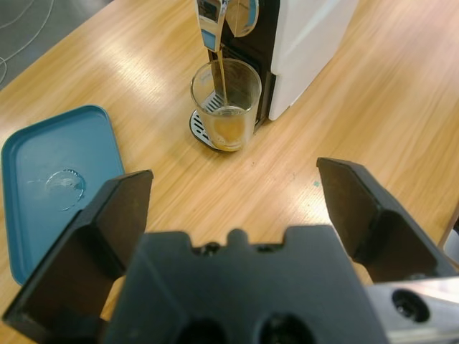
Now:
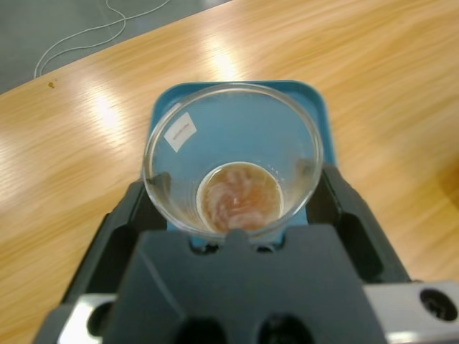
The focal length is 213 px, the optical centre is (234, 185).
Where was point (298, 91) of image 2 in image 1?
[92, 111]
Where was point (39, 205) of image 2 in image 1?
out of view
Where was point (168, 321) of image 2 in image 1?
on the gripper
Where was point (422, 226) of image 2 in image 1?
[174, 167]
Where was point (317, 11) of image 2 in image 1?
[102, 46]
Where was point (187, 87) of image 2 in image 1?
[19, 133]
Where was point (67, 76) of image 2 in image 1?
out of view
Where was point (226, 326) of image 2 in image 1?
on the gripper
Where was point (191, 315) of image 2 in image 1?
on the gripper
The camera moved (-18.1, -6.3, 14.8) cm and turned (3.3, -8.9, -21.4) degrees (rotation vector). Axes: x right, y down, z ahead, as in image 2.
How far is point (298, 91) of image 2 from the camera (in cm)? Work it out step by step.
Same point in image 1: (92, 111)
Lens distortion: small
Corrected for the turn = (92, 111) rotated by (-3.3, 8.9, 21.4) degrees = (167, 93)
Parallax in x = 167 - 298 = -131 px
Pixels from centre = 167 - 234 = -67 px
Depth = (focal length * move right - pixels from centre * move ahead) / parallax = (213 * (-18.1) - (-67) * 14.8) / (-131) = (-3855.3 - (-991.6)) / (-131) = -2863.7 / (-131) = 21.9 cm
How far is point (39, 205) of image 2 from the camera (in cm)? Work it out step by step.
Same point in image 1: out of view, so can't triangulate
Estimated depth ~ 19.4 cm
